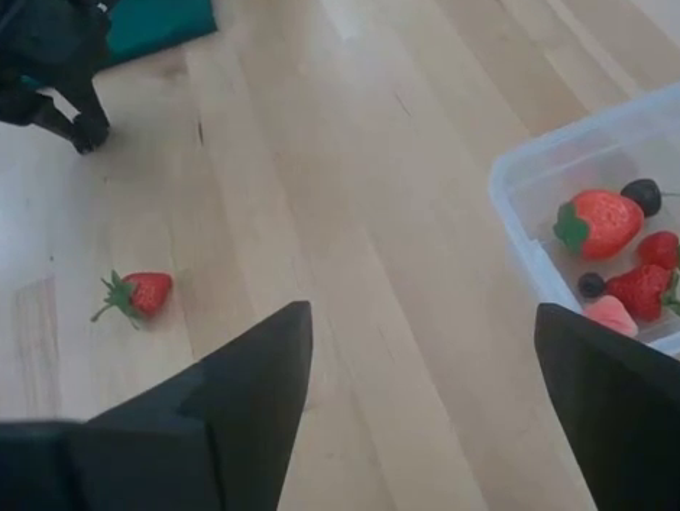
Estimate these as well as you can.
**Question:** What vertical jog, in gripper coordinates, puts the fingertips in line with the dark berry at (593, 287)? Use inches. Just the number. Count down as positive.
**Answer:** 2.7

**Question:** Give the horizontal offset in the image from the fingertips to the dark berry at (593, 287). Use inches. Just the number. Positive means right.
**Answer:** 4.6

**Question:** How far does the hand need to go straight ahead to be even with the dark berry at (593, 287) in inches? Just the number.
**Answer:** 6.7

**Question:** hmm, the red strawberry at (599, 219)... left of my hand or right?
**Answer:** right

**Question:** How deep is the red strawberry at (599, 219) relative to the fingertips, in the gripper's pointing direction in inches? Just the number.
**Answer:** 6.7

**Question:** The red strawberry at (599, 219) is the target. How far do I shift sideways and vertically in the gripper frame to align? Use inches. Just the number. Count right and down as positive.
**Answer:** (4.5, 1.0)

